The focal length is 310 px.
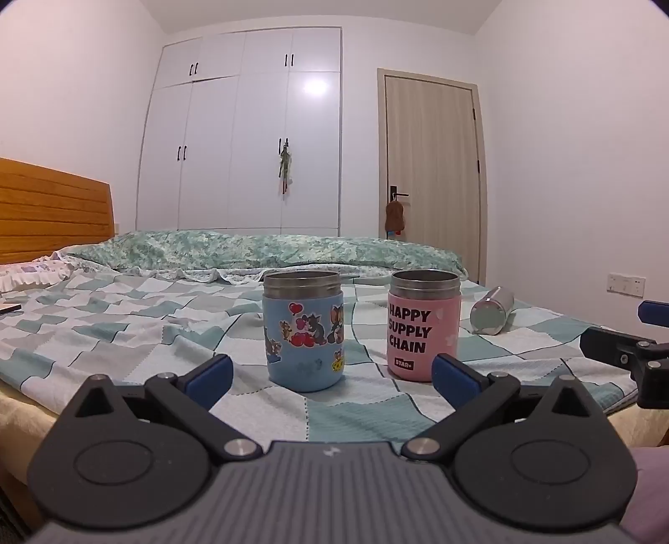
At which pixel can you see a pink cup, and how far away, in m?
(423, 324), 0.297 m

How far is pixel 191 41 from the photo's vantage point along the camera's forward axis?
2028mm

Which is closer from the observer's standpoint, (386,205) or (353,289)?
(353,289)

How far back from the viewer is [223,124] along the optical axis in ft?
7.06

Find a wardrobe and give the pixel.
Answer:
(243, 138)

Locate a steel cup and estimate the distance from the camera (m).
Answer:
(492, 310), 0.460 m

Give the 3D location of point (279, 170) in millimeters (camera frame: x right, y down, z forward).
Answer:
(-407, -796, 2211)

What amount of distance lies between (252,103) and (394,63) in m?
1.23

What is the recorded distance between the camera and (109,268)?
3.415 ft

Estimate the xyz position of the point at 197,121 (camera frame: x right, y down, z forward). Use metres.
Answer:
(-1.101, -1.268, 2.137)

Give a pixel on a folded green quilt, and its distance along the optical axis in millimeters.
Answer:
(268,249), 1167 millimeters

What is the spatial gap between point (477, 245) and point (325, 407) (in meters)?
2.41

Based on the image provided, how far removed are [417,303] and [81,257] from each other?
1.37 m

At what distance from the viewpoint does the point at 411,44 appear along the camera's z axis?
2.12 meters

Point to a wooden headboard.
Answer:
(50, 209)

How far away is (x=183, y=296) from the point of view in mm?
755

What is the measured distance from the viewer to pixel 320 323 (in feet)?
0.92

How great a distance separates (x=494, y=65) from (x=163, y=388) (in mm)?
2883

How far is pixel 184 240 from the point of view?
4.103 feet

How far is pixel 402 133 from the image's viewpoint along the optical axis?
7.265ft

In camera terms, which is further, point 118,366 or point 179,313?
point 179,313

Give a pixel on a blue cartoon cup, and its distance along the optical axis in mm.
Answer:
[303, 331], 276 mm
